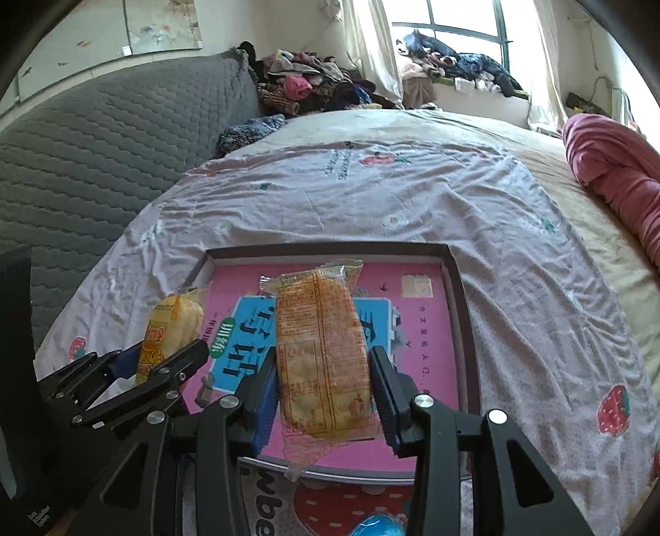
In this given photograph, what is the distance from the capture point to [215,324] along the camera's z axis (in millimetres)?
270

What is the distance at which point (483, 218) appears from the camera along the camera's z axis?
0.309 meters

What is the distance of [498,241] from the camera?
0.278 m

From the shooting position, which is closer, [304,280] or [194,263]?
[304,280]

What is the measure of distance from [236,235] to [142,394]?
0.329 metres

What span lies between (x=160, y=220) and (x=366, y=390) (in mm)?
626

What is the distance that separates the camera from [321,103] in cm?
153.0

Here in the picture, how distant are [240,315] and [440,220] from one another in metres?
0.289

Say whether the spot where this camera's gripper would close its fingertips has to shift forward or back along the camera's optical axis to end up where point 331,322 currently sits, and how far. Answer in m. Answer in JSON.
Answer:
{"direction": "back", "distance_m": 0.019}

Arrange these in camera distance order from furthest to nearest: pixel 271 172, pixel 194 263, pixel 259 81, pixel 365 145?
pixel 259 81, pixel 365 145, pixel 271 172, pixel 194 263

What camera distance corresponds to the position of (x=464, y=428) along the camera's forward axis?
62 millimetres

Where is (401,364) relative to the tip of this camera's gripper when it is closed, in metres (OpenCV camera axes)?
(0.063, 0.028, 0.075)

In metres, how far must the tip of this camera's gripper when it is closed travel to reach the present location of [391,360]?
0.100

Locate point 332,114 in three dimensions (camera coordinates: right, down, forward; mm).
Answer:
(29, -1054, 1275)

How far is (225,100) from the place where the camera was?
3.405 feet

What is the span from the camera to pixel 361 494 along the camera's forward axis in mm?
140

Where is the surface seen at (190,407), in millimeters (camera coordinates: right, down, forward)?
(-133, 115, 202)

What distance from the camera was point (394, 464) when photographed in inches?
5.84

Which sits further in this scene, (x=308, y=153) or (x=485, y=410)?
(x=308, y=153)

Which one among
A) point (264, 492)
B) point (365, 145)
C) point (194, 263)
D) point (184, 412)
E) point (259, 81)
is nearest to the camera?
point (184, 412)

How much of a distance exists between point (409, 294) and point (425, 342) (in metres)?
0.058

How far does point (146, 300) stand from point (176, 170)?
732mm

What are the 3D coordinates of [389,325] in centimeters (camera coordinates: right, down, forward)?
(5.8, 3.5, 23.3)

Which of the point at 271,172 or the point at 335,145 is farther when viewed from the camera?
the point at 335,145

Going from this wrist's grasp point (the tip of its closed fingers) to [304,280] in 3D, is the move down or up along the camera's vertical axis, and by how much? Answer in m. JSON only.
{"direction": "up", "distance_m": 0.040}

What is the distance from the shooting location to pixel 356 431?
88 millimetres

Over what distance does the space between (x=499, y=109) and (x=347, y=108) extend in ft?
6.867
